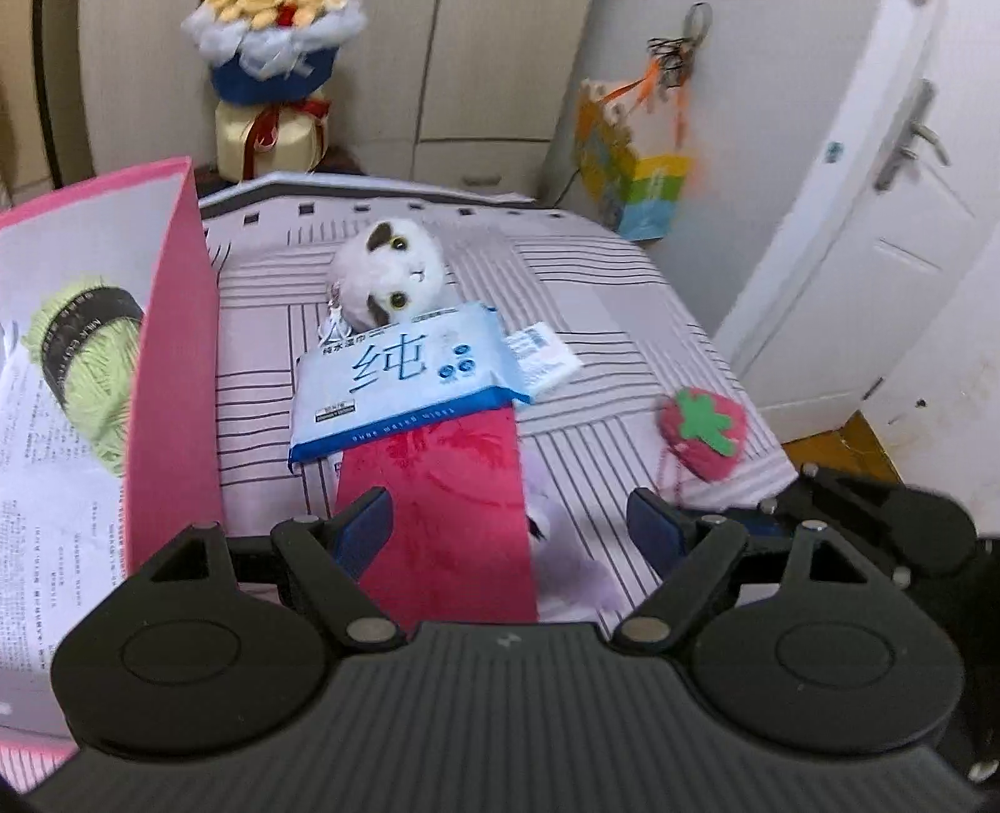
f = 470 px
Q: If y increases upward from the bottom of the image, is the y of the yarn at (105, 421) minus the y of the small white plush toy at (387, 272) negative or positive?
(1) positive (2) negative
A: (2)
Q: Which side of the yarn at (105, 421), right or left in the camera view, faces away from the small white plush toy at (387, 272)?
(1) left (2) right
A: (1)
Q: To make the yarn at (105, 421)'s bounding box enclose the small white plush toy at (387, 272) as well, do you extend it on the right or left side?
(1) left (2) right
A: (2)
